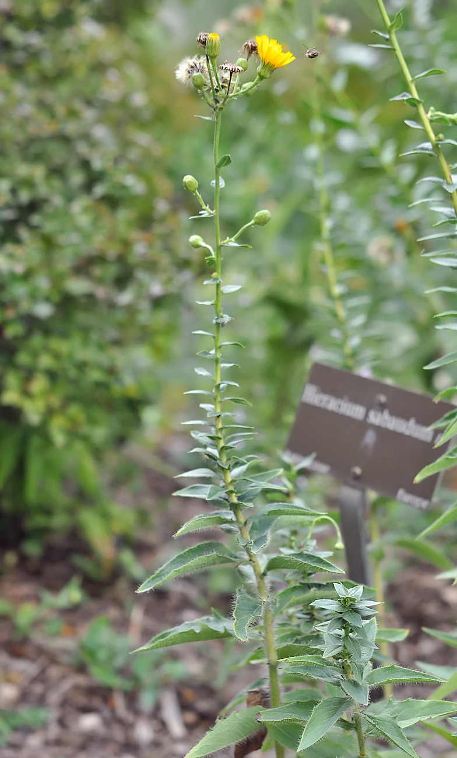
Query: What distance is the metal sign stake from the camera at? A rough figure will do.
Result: 73 centimetres
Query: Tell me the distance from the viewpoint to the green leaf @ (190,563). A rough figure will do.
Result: 57 centimetres
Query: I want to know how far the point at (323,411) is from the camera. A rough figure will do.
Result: 77 centimetres
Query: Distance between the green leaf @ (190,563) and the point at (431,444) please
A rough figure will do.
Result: 23 centimetres
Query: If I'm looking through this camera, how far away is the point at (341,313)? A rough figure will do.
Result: 82 centimetres
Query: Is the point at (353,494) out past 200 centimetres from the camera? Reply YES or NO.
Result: NO
